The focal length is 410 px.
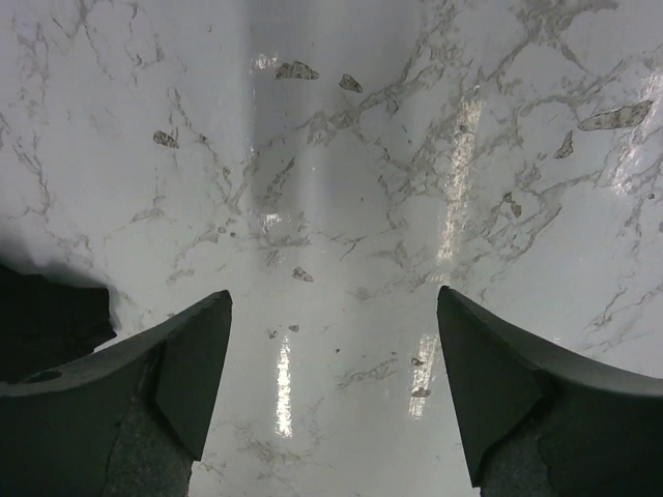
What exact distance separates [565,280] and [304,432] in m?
0.176

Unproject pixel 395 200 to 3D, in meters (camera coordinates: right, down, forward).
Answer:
(0.025, -0.022, 0.179)

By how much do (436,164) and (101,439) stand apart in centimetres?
14.8

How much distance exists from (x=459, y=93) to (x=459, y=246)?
6.8 cm

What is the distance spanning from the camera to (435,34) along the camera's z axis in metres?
0.148

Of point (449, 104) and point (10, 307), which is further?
point (10, 307)

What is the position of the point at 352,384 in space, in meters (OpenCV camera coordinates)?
(0.009, 0.077, 0.234)

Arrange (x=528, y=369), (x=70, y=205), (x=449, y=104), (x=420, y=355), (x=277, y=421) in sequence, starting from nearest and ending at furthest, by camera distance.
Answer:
(x=528, y=369) → (x=449, y=104) → (x=70, y=205) → (x=420, y=355) → (x=277, y=421)

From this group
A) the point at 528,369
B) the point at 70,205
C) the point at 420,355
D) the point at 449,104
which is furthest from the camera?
the point at 420,355

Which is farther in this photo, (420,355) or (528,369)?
(420,355)

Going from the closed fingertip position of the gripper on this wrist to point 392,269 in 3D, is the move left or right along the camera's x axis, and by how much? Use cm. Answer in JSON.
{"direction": "right", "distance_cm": 2.8}

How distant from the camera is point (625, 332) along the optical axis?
211mm

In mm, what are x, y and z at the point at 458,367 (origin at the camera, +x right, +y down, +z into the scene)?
(37, 36, 125)

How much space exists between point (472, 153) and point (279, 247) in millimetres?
95

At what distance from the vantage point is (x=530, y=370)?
0.258 feet

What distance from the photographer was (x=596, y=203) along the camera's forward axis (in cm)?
17.7

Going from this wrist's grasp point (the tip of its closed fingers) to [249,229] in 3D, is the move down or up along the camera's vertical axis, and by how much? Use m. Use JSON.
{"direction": "up", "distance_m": 0.028}

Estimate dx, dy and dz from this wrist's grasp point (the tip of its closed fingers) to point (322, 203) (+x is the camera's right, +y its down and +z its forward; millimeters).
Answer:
(-5, -39, 31)

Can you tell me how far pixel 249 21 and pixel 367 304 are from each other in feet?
0.442

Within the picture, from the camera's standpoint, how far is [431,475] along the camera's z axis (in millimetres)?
274

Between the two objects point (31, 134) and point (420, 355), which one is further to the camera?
point (420, 355)

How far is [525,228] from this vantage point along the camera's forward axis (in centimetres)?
18.4

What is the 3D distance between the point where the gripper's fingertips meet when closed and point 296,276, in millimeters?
54

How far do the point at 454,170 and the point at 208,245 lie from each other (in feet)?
0.383

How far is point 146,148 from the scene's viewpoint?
0.171 m

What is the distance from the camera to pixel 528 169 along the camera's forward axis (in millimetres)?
171

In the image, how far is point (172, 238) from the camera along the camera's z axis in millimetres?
191
